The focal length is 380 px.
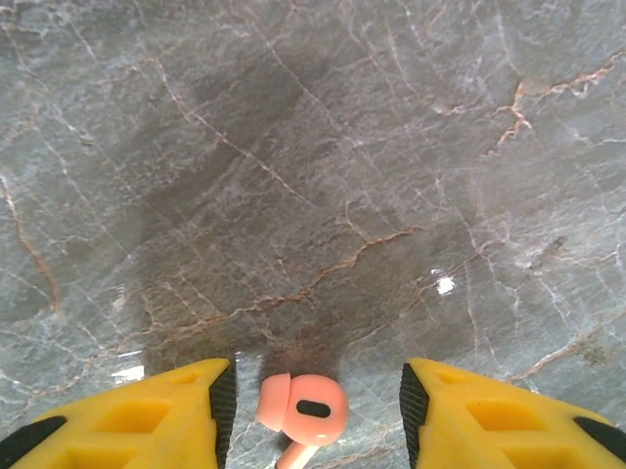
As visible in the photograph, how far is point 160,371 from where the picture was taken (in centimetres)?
9.1

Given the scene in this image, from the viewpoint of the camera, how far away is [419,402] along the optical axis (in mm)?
78

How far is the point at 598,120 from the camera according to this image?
0.085 metres

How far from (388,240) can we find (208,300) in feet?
0.142

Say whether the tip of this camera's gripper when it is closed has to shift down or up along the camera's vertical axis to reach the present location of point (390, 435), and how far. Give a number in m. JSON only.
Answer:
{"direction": "down", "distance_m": 0.022}

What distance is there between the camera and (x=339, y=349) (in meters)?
0.095

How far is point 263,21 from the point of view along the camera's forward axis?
0.072 m

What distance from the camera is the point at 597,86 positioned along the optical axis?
83mm

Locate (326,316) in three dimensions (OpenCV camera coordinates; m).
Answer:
(0.002, 0.020, 0.092)

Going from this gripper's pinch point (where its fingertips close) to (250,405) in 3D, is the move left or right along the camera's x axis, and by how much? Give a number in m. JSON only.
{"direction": "left", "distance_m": 0.017}

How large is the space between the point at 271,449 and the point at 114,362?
4.7 centimetres

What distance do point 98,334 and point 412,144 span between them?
0.269 ft

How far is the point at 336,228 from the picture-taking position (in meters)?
0.086

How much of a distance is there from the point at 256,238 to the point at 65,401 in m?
0.061

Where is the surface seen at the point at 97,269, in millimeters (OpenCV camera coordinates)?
(-47, 8, 82)

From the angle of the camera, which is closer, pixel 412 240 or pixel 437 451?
pixel 437 451

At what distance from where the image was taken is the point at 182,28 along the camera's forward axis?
0.070 m

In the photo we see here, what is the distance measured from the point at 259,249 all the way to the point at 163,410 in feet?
0.119

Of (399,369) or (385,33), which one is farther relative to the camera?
(399,369)

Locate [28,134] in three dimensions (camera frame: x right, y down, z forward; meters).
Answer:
(-0.055, -0.019, 0.072)

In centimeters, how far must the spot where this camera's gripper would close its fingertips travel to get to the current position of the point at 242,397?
2.1

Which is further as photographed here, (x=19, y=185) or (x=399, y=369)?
(x=399, y=369)

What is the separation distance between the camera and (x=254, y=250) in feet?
0.278

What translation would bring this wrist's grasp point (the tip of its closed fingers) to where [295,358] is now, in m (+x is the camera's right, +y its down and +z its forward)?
(-0.006, -0.004, 0.001)
